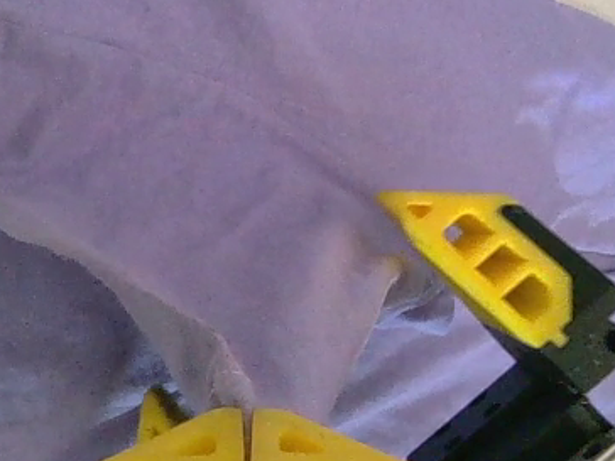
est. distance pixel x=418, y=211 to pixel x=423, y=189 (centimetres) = 8.8
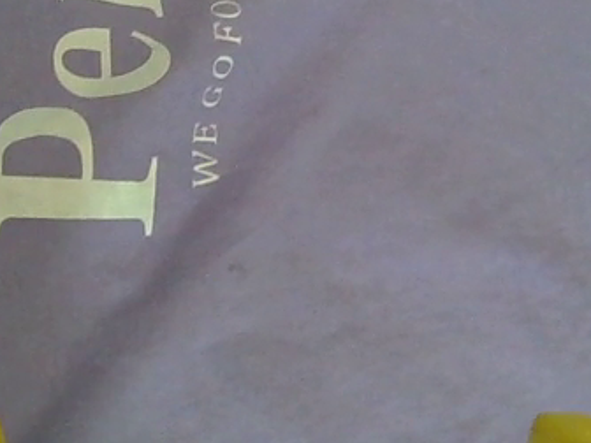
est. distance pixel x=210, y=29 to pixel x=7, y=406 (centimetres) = 12.4
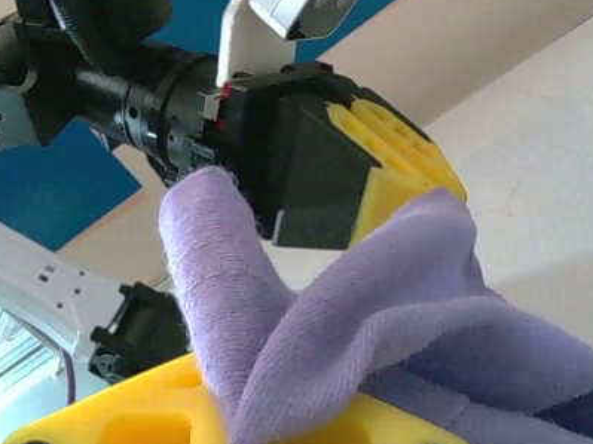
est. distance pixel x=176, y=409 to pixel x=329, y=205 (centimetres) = 15.4
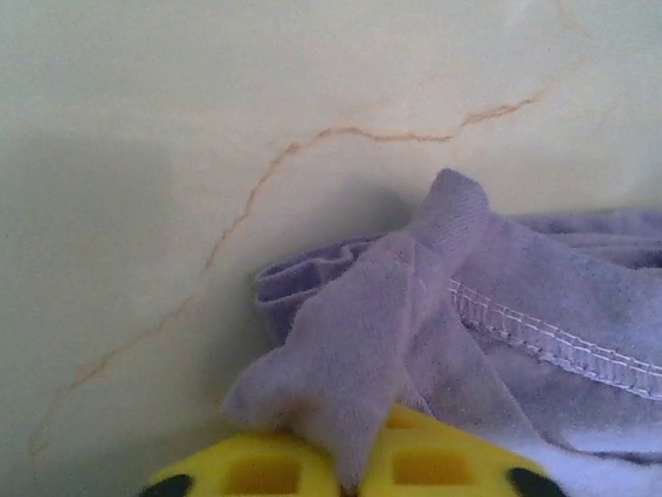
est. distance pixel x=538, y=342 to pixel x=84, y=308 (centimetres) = 8.9
